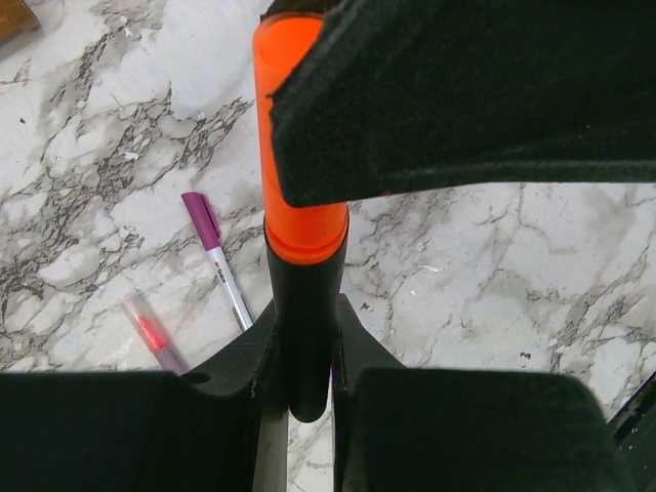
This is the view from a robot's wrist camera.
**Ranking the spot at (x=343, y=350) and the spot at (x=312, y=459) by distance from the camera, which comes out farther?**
the spot at (x=312, y=459)

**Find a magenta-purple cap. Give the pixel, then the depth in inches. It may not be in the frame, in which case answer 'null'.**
(x=202, y=217), 10.6in

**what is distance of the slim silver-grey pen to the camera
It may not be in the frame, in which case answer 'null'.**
roughly 10.8in

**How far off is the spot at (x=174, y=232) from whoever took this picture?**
roughly 10.9in

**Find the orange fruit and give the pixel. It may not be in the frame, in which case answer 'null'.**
null

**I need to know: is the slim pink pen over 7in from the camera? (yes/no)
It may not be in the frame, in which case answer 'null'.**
yes

